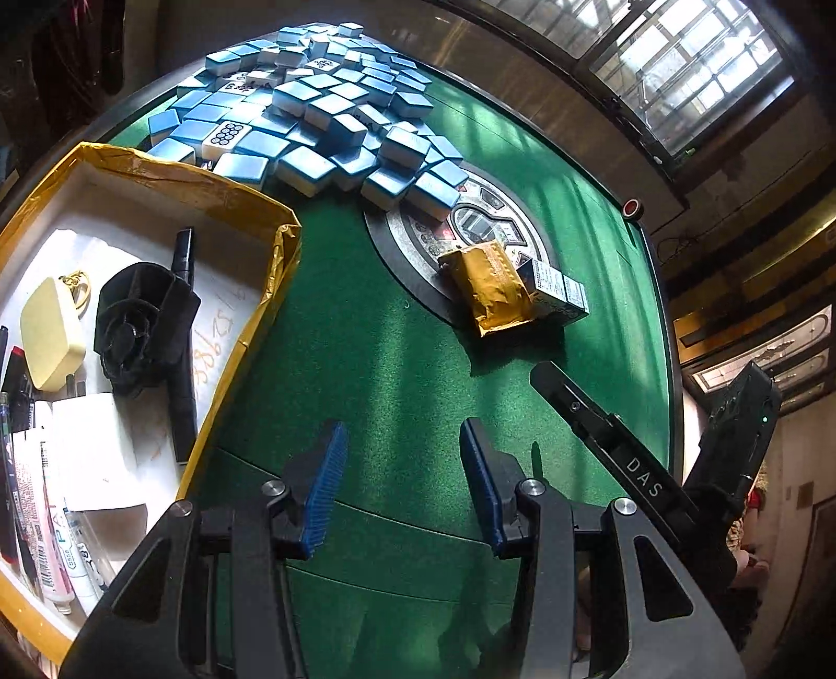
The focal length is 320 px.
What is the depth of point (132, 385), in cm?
11.1
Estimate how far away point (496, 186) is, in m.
0.347
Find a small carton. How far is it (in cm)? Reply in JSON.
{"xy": [556, 289], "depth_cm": 25.8}
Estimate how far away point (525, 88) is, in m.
0.866
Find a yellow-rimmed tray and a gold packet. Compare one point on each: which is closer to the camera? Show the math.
Yellow-rimmed tray: at (284, 250), depth ≈ 15.9 cm
Gold packet: at (491, 287), depth ≈ 23.6 cm
Comparison: 15.9 < 23.6
Answer: yellow-rimmed tray
